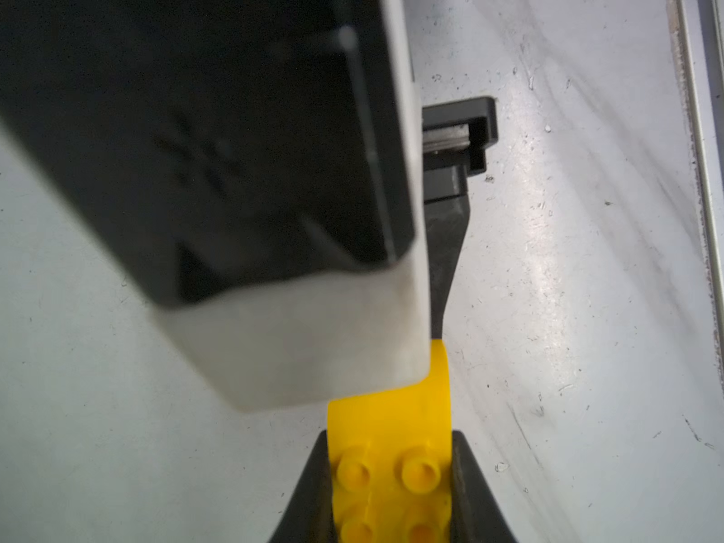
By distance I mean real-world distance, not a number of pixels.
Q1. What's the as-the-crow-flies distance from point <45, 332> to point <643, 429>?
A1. Close to 0.351 meters.

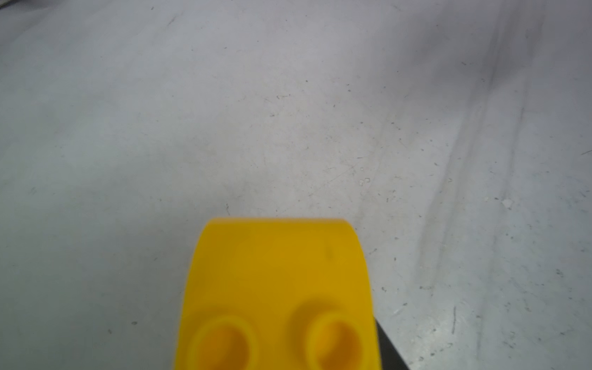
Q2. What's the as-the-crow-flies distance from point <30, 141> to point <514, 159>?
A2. Close to 0.315 meters.

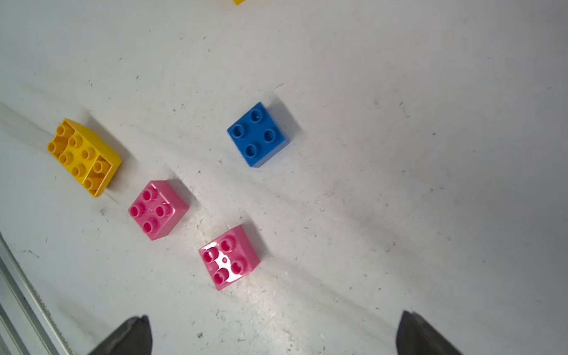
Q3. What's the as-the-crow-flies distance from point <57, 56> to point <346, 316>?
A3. Close to 0.328 meters.

